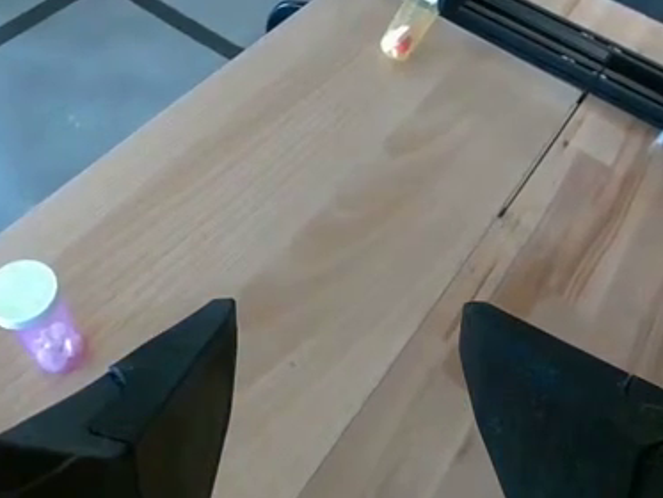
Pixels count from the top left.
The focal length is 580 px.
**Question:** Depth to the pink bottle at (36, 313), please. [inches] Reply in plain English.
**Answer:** The camera is separated from the pink bottle at (36, 313) by 8.1 inches.

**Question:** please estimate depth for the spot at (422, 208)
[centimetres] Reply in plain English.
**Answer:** In camera coordinates, the spot at (422, 208) has a depth of 33.0 centimetres.

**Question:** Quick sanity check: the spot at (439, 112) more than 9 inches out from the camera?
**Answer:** yes

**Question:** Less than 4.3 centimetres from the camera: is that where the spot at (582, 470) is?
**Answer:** no

